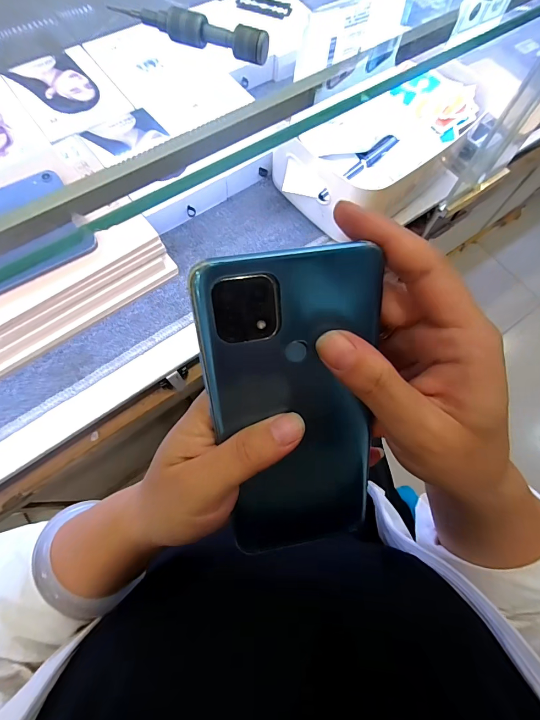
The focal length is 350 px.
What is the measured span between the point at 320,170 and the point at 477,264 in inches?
44.99

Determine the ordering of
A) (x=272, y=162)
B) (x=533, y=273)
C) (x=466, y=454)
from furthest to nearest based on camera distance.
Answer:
(x=533, y=273), (x=272, y=162), (x=466, y=454)

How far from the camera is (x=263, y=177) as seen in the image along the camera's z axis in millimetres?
548

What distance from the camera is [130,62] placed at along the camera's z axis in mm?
560

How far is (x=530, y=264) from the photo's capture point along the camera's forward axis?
1.389 meters

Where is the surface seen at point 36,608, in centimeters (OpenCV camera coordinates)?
(-13.7, 14.6, 20.5)

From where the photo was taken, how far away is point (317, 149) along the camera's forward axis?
0.479 metres

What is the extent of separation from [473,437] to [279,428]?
0.254 feet

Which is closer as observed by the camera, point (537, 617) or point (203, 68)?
point (537, 617)

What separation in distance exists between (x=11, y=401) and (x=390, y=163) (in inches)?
22.73

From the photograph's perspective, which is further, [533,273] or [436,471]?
[533,273]

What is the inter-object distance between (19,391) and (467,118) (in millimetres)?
702

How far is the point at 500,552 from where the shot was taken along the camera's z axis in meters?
0.210

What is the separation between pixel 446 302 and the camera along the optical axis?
0.423 feet

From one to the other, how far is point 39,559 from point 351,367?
21.3 cm

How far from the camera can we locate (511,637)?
0.185m

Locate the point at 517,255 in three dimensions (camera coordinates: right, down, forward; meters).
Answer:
(0.992, -0.417, 1.396)

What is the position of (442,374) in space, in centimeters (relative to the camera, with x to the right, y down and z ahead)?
(6.8, 0.6, 13.7)

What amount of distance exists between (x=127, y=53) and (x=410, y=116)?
0.461m

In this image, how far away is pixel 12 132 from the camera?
49.3 cm

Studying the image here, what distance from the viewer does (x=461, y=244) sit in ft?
4.115

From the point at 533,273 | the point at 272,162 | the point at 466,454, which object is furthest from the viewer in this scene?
the point at 533,273

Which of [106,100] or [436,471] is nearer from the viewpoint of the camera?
[436,471]
